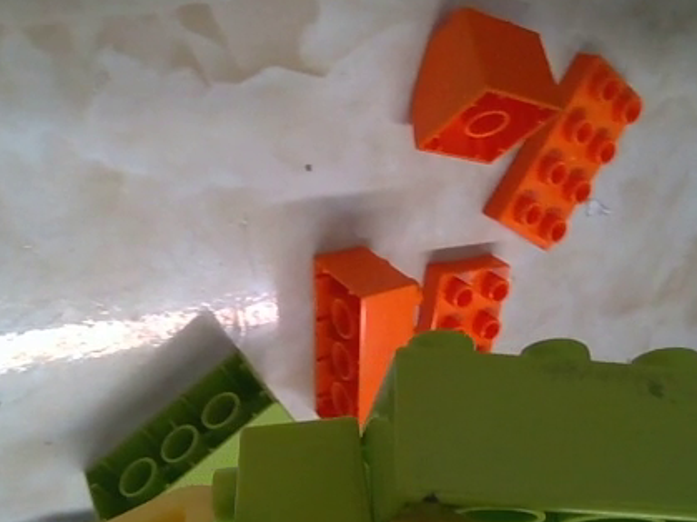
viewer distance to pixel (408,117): 20.9 centimetres.
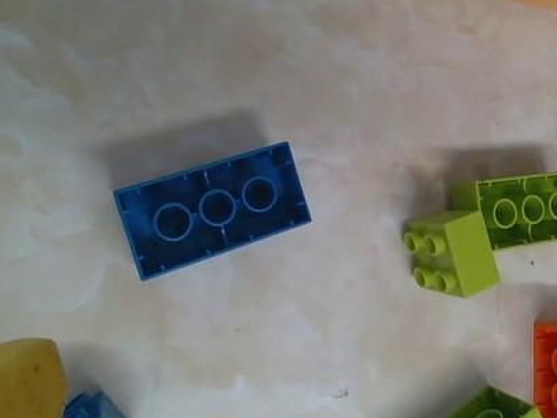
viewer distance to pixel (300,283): 22.6 centimetres.
